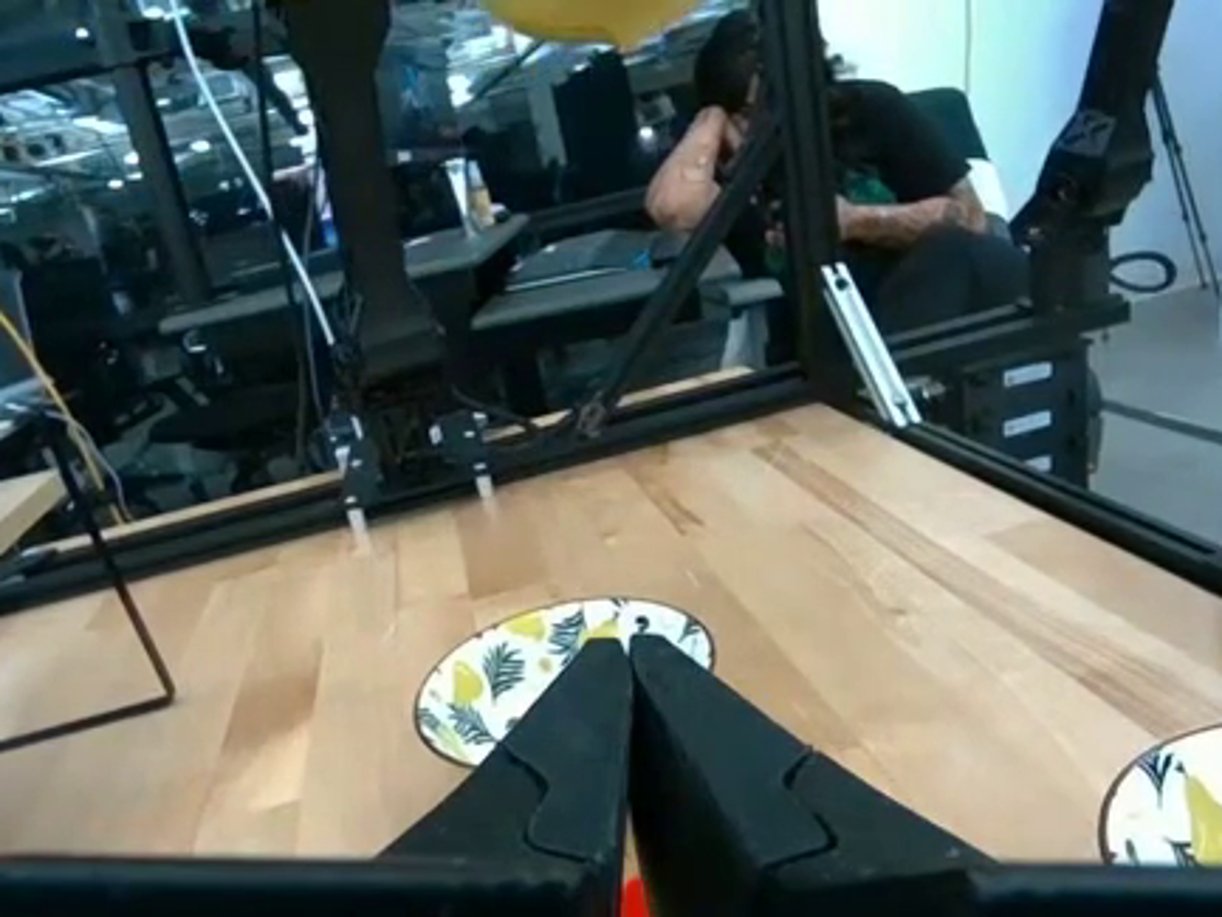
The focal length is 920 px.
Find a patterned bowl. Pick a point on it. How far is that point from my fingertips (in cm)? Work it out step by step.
Where the fingertips would meet: pixel (628, 678), depth ≈ 11.0 cm
Patterned bowl: pixel (489, 678), depth ≈ 40.0 cm
Forward = object depth - fingertip depth = 40.0 - 11.0 = 29.0 cm
Right of the fingertips ≈ -3.4 cm
Down from the fingertips ≈ 5.1 cm
Total distance = sqrt(forward^2 + right^2 + down^2) = sqrt(29.0^2 + (-3.4)^2 + 5.1^2) = 29.6 cm
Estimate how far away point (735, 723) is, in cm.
8.0
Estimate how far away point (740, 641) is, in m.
0.46
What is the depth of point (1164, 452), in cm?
251.3
